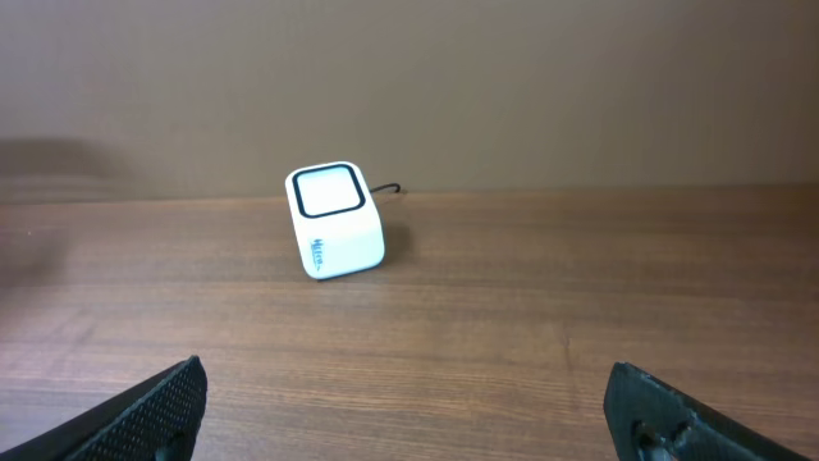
Lateral offset, tool tip to the white cube scanner (centimetres)? Answer: 7.3 cm to the left
What's the depth to the white cube scanner (centimetres)? Answer: approximately 43.0 cm
